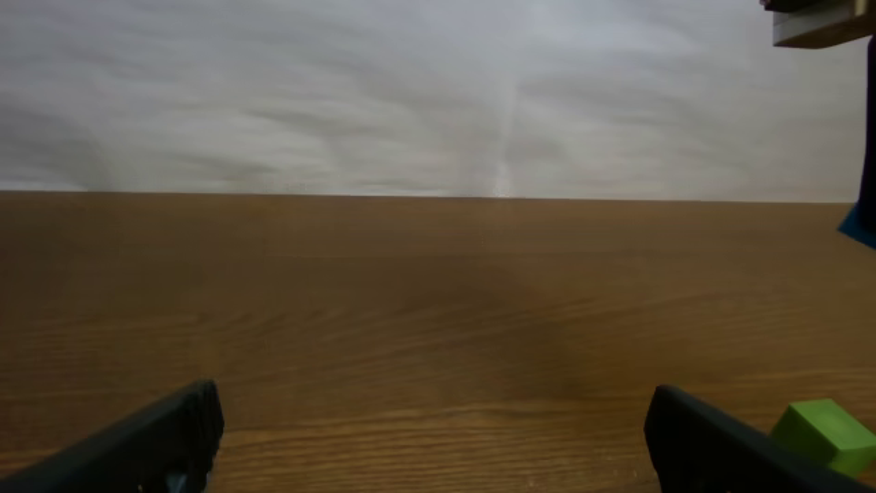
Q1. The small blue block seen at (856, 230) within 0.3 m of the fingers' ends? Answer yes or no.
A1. yes

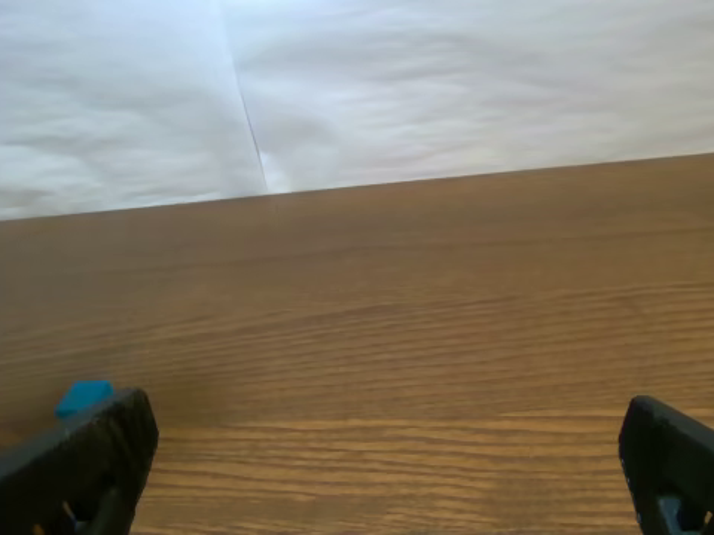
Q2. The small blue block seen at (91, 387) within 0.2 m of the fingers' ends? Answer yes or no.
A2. no

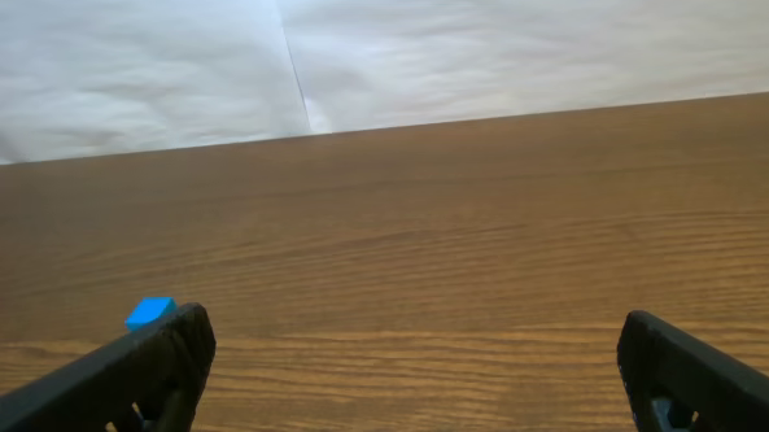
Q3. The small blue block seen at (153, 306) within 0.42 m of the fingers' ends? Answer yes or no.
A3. yes

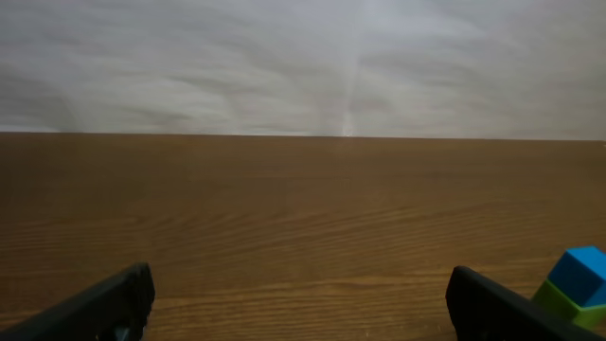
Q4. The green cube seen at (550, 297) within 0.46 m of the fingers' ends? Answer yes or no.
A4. yes

